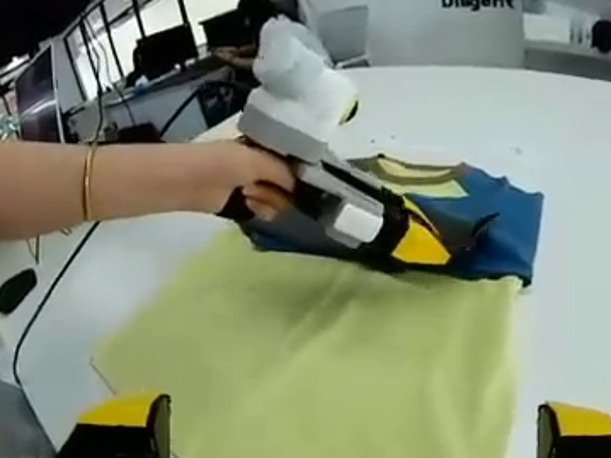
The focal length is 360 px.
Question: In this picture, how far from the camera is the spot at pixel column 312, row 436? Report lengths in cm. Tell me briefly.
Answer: Looks like 20.7cm.

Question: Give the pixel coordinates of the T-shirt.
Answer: column 341, row 377

